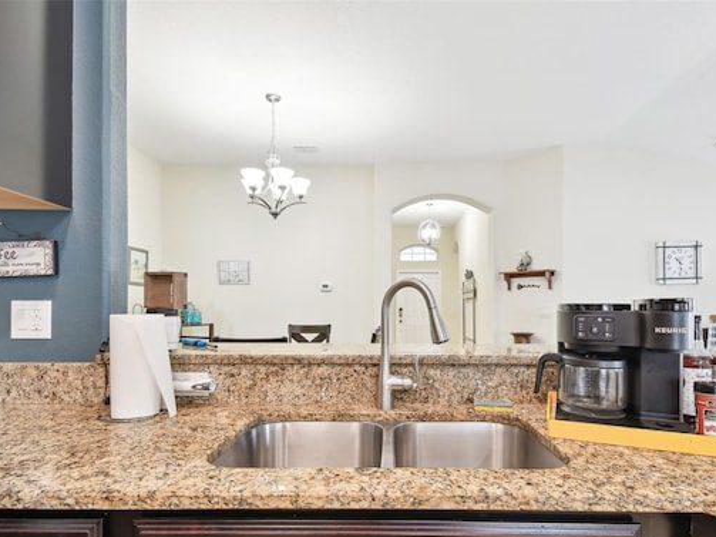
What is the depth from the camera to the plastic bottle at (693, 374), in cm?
97.9
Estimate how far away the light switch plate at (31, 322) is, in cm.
125.4
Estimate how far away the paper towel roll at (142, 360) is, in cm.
106.6
